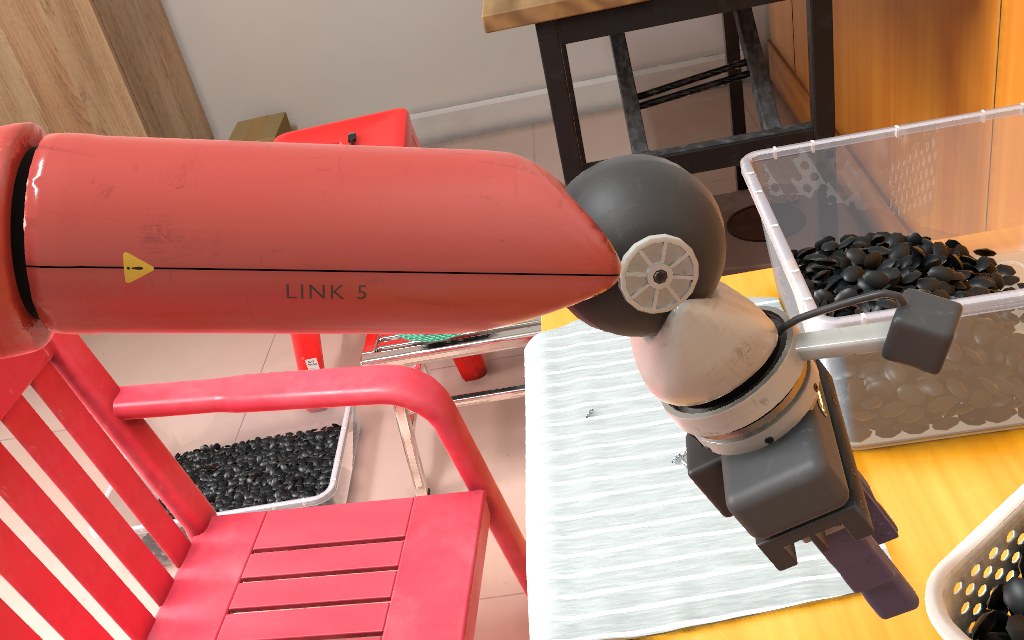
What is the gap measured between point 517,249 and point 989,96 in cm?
123.7

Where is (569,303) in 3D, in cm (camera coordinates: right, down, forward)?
(2.3, -0.6, 38.1)

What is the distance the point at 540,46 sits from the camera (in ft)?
4.338

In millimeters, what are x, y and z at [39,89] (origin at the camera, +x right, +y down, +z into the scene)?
(-1205, -588, 2479)

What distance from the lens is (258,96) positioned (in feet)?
9.595

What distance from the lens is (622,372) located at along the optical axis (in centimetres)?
94.9

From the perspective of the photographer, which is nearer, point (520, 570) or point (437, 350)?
point (520, 570)

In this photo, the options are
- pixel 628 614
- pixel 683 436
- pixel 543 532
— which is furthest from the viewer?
pixel 683 436

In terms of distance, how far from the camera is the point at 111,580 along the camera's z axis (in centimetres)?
110.4

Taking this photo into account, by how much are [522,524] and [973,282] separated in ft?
2.754

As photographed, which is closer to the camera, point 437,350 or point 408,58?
point 437,350

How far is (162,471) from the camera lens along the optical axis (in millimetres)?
1221

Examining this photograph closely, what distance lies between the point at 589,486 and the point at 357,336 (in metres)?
1.364

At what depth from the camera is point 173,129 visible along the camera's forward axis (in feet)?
8.887

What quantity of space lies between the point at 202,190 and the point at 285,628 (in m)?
0.862

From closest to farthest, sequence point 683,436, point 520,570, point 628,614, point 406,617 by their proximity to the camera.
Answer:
1. point 628,614
2. point 683,436
3. point 406,617
4. point 520,570

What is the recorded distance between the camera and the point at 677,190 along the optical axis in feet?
1.261

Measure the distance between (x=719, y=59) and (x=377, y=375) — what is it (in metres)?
2.015

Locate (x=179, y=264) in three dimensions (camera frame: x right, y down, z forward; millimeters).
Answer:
(-119, -20, 349)

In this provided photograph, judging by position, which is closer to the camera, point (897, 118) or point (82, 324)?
point (82, 324)

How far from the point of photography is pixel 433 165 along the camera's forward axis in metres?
0.373

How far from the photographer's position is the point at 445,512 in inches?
47.52

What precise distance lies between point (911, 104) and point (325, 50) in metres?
1.743
